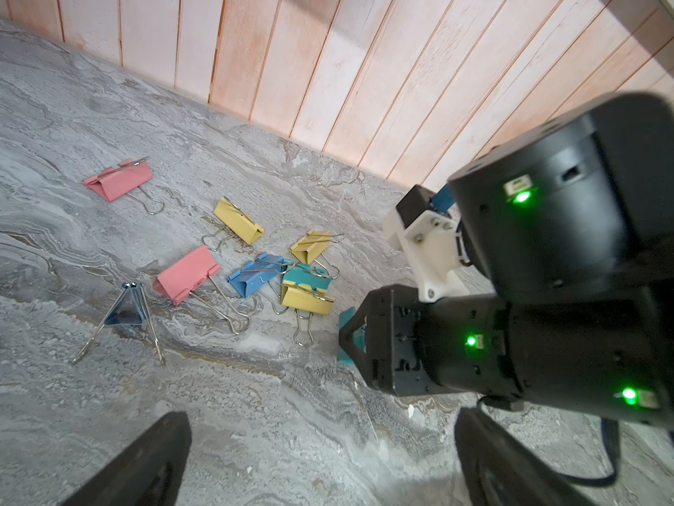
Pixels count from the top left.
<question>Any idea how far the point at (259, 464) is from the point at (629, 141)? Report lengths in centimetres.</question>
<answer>23.8 cm</answer>
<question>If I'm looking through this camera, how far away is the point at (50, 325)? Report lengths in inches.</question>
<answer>6.9 in</answer>
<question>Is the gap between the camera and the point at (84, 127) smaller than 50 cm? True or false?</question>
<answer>true</answer>
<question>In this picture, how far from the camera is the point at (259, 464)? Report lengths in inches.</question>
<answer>7.4 in</answer>
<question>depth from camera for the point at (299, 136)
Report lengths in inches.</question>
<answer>19.4 in</answer>
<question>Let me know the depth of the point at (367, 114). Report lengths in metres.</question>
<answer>0.487 m</answer>
